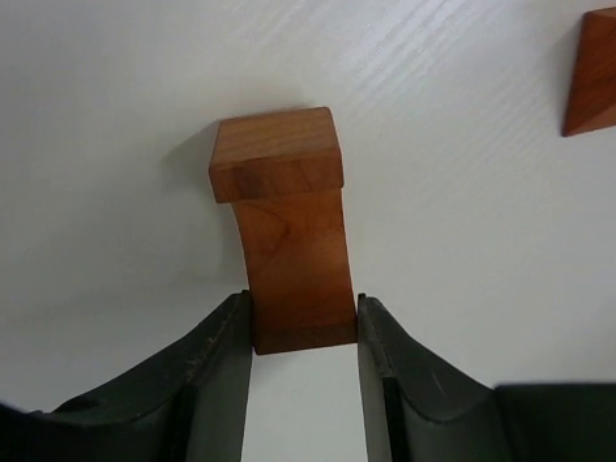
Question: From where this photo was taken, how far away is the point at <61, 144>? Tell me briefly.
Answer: The z-distance from the camera to the point at <61, 144> is 5 in.

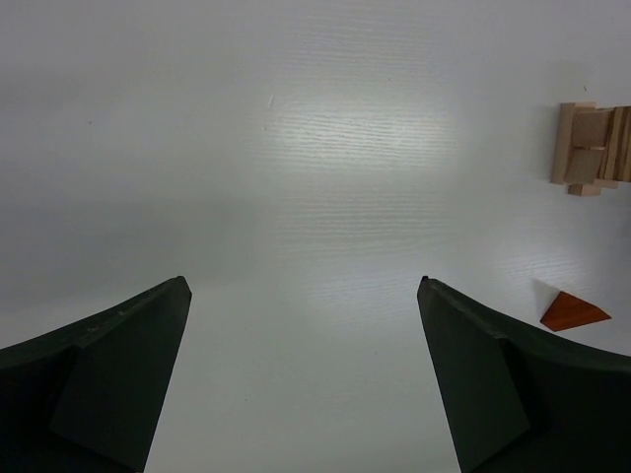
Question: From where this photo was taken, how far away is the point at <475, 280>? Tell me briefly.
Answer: The z-distance from the camera to the point at <475, 280> is 15 in.

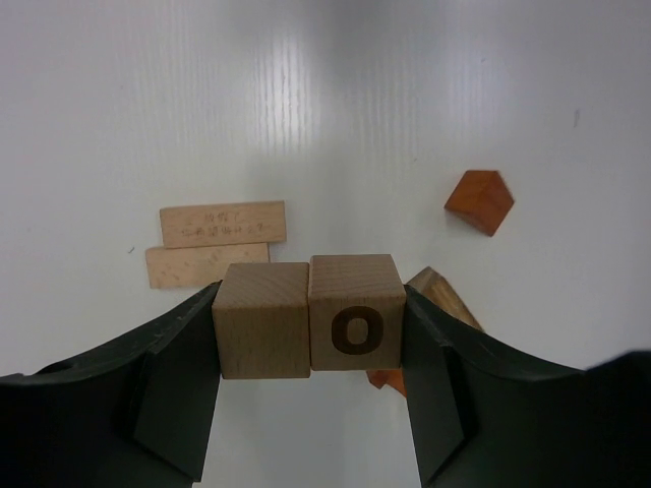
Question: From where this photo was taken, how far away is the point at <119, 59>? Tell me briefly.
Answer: The z-distance from the camera to the point at <119, 59> is 9 in.

